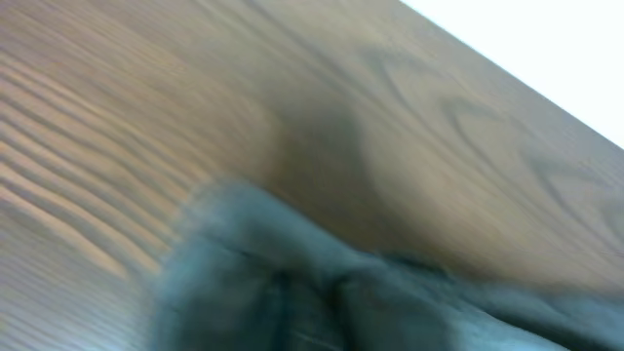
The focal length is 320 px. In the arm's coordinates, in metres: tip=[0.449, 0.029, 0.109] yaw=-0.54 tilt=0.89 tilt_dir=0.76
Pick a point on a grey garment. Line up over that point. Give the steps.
Grey garment: pixel (310, 289)
Going straight down, the gripper lands at: (253, 297)
Gap right in the picture ~ 0.036 m
Gap up in the picture ~ 0.005 m
Picture right, in the arm's axes = (cos(yaw), sin(yaw)) = (cos(-0.54), sin(-0.54)) = (0.858, -0.514)
Picture up, in the arm's axes = (-sin(yaw), cos(yaw)) = (0.514, 0.858)
Move = gap right * picture right + gap up * picture up = 0.036 * (0.858, -0.514) + 0.005 * (0.514, 0.858) = (0.033, -0.014) m
Goal = tip + move = (0.449, 0.029) + (0.033, -0.014) = (0.482, 0.015) m
Length of the move = sqrt(0.033**2 + (-0.014)**2) = 0.036 m
Lined up already (within 0.02 m)? 0.036 >= 0.02, so no
